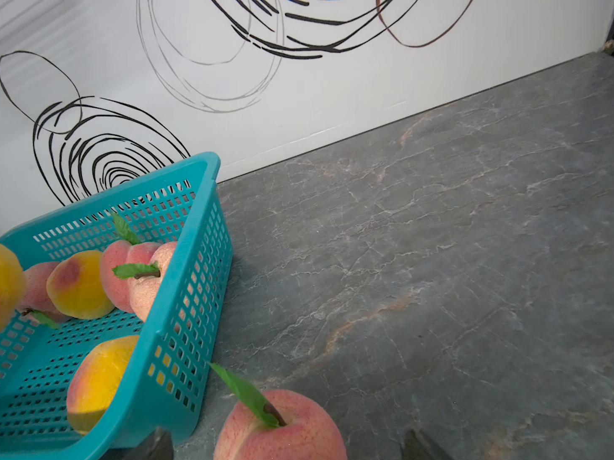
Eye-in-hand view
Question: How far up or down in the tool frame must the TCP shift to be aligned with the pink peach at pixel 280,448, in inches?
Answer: down by 2.0 inches

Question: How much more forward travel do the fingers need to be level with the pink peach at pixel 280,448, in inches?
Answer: 0.7 inches

